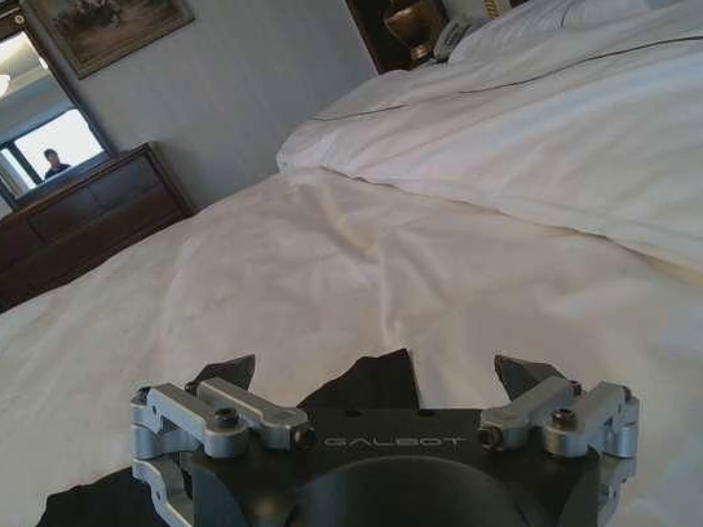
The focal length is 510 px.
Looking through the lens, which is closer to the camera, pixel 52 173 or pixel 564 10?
pixel 564 10

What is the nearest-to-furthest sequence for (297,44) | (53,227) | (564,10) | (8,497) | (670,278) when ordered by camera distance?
(670,278) → (8,497) → (564,10) → (53,227) → (297,44)

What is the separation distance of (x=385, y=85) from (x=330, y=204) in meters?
0.658

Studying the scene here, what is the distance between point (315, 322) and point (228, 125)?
3.031 m

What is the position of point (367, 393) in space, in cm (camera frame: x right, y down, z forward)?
(1.1, 9.0, 35.4)

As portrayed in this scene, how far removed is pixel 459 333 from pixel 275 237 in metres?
0.466

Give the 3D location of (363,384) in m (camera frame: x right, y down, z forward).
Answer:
(0.009, 0.086, 0.364)

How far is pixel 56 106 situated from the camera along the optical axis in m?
2.959

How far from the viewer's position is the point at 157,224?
9.472 feet

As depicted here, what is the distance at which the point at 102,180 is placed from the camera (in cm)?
273.6

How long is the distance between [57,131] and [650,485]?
3.476 m

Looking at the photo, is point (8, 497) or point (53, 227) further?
point (53, 227)

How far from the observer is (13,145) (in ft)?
9.657

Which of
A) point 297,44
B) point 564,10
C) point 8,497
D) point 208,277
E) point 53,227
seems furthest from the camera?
point 297,44

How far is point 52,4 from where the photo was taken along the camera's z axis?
283.3 cm

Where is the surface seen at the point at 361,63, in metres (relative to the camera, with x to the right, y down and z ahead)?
(0.066, -1.365, 3.418)

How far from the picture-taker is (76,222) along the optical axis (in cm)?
275.5

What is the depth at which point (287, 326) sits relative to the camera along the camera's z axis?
1.749 ft

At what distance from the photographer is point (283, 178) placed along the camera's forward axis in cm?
133.6

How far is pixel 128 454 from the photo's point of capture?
460 mm

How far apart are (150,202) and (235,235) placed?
2.186 meters

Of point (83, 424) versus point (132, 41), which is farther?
point (132, 41)

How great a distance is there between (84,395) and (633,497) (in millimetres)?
589
